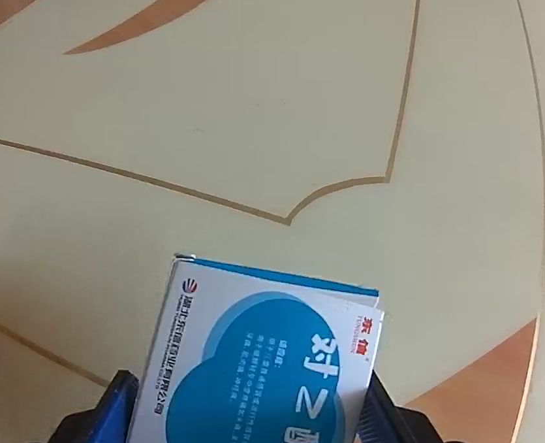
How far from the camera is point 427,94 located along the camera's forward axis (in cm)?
23.0

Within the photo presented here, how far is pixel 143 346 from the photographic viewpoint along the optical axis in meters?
0.16

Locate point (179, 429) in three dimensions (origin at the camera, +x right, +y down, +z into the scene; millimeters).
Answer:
(-24, 53, 91)

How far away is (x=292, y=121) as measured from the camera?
0.710 ft

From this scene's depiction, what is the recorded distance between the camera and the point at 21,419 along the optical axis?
14.6 centimetres

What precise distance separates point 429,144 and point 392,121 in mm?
25

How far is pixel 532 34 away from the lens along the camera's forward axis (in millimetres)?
276

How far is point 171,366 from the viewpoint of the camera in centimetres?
9.7

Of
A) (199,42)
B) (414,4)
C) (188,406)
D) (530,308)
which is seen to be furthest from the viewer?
(414,4)

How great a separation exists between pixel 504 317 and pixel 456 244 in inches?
1.76

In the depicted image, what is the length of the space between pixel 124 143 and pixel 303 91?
10.5 cm

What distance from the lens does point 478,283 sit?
0.591 ft

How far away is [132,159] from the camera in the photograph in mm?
205

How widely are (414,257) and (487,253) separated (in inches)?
1.71

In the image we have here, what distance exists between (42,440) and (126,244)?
105 millimetres

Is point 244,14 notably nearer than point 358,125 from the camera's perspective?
No

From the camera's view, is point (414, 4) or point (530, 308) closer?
point (530, 308)

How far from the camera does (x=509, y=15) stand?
285mm

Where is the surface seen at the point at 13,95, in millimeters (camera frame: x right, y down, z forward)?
(-178, -95, 230)

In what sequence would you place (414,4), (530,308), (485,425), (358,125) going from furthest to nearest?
(414,4) > (358,125) > (530,308) > (485,425)

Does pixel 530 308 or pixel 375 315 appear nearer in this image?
pixel 375 315

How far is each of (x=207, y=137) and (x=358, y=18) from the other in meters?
0.15

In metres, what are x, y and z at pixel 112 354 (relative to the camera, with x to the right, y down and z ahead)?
(-0.071, 0.058, 0.162)
